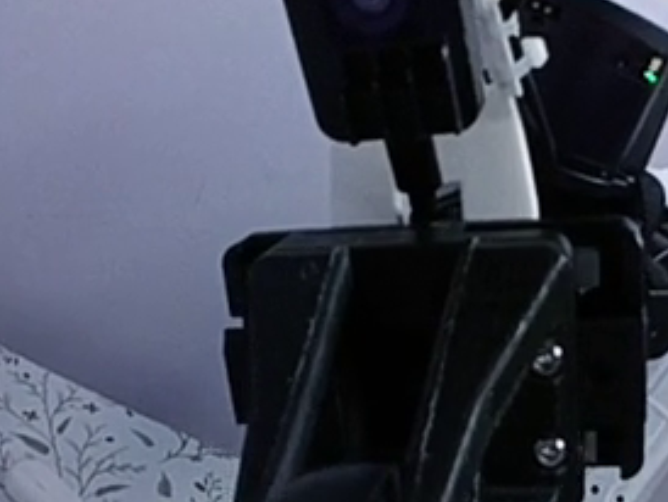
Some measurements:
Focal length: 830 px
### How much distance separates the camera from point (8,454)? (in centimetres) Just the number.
58.6

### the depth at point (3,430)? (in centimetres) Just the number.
60.8

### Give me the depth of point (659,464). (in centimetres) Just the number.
49.0

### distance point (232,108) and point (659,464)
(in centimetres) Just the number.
43.5

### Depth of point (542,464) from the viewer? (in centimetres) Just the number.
16.6

